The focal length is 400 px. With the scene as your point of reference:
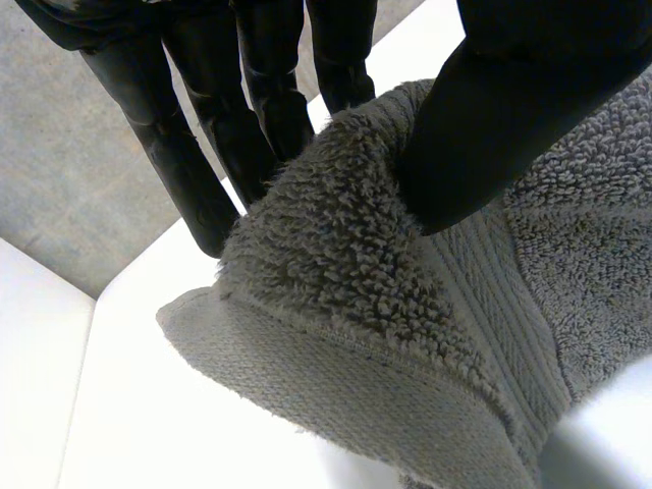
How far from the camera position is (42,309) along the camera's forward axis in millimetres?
583

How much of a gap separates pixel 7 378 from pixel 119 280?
0.277 m

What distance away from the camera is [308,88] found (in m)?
0.750

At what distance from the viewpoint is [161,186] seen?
0.712 meters

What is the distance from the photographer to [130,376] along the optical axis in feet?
1.444

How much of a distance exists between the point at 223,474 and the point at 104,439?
0.197 meters

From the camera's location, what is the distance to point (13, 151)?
0.610 metres

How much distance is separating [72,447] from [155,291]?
21.1 centimetres

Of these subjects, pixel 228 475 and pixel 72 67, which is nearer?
pixel 228 475

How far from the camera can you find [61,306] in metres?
0.627

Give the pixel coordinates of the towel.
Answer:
(358, 307)

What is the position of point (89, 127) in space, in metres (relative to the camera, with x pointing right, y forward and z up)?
(-0.382, 0.636, 0.193)

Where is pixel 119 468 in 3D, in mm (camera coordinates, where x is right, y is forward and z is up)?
(-178, 340, -189)

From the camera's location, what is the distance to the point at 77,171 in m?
0.653

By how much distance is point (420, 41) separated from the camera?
24.24 inches

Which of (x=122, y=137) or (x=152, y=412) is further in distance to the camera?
(x=122, y=137)

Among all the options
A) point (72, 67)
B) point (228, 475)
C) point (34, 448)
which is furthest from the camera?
point (72, 67)

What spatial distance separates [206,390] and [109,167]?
1.619 ft
